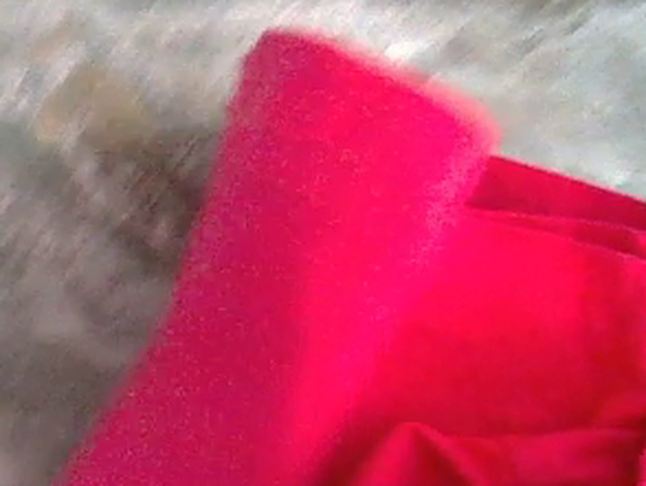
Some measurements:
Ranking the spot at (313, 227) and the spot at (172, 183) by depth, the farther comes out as the spot at (172, 183).
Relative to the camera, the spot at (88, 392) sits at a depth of 20.2 cm.
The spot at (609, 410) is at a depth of 20.1 cm.
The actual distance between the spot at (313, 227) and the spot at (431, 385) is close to 4.9 cm.
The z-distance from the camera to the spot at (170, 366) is 19.1 cm.
